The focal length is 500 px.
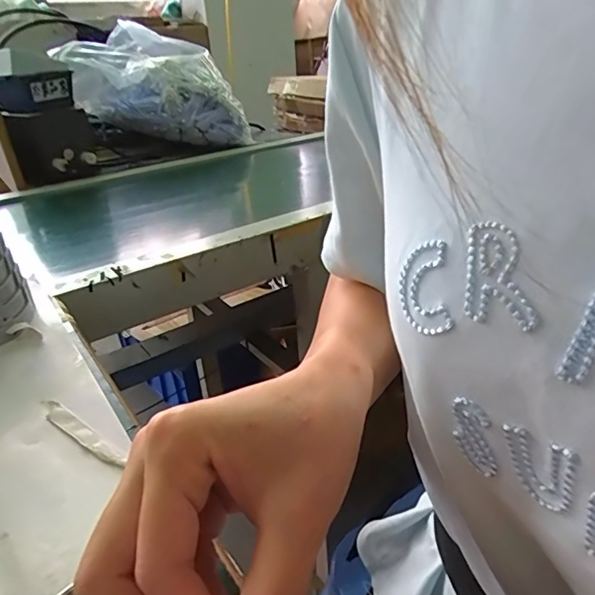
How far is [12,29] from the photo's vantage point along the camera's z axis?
3.531ft

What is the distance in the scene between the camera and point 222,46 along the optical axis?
246.0 cm

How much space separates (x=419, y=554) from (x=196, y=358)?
0.560m

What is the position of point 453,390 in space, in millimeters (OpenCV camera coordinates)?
(55, 33, 175)

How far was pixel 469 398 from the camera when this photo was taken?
0.171m

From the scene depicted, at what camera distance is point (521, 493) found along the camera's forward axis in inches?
6.73

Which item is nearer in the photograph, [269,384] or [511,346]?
[511,346]

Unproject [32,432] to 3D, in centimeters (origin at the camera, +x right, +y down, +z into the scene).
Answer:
(-15.7, 8.0, 29.3)

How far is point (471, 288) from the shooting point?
0.532 ft

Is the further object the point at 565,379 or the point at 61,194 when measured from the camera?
the point at 61,194

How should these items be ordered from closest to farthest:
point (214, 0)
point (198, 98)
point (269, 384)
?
1. point (269, 384)
2. point (198, 98)
3. point (214, 0)

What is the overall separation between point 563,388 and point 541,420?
1.3 cm

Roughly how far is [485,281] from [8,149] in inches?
34.68

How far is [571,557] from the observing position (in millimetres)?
159

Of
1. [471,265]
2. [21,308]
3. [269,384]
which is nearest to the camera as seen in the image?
[471,265]

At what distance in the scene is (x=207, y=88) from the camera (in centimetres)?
103.4

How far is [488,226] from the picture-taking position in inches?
6.29

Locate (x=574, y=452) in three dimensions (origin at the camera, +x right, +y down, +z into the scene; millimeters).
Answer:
(81, 45, 145)

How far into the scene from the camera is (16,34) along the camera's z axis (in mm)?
1074

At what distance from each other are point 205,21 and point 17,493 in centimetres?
270.6

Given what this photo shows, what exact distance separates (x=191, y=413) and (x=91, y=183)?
32.37 inches

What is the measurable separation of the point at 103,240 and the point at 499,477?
89.5 centimetres

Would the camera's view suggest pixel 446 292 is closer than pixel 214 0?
Yes
